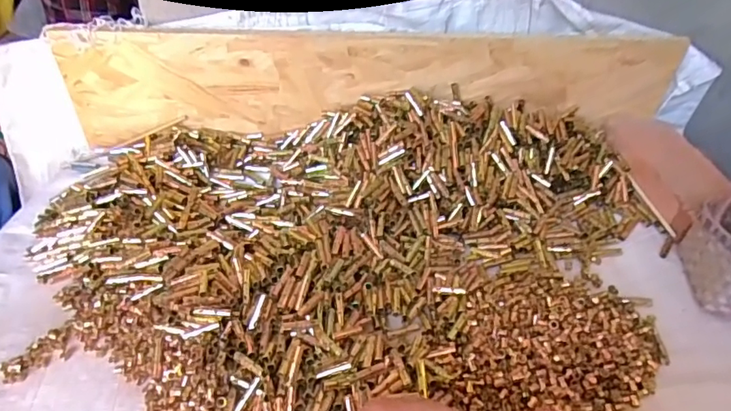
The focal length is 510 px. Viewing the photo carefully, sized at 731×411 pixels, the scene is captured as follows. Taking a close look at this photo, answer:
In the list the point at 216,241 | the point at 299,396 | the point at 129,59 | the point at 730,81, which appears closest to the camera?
the point at 299,396

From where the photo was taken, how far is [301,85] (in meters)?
0.744

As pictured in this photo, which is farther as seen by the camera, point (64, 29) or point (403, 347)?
point (64, 29)

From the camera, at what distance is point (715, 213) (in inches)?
22.42

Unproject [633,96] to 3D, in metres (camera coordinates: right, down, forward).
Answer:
(0.419, -0.170, 0.792)

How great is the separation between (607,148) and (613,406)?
1.384 ft

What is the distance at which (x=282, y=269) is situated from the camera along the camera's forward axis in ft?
1.904

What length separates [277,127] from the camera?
0.788 metres

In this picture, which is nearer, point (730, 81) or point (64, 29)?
point (64, 29)

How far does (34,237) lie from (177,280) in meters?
0.239

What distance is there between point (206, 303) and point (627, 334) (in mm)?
456

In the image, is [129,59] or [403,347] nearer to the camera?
[403,347]

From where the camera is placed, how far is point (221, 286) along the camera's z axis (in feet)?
1.825

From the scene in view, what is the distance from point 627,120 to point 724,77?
0.162m

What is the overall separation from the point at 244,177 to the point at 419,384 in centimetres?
42.8

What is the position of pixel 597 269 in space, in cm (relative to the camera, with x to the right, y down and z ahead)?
(30.5, 8.4, 66.5)

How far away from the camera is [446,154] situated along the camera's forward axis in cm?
71.6

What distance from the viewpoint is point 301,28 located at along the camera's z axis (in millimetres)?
708

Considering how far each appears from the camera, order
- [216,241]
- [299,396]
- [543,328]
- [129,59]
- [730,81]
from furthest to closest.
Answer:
1. [730,81]
2. [129,59]
3. [216,241]
4. [543,328]
5. [299,396]

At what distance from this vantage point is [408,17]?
0.711 meters

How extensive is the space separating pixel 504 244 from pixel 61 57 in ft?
2.166

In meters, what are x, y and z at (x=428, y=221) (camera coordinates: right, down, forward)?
(0.084, 0.021, 0.677)

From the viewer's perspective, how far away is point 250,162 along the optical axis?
77.9 centimetres
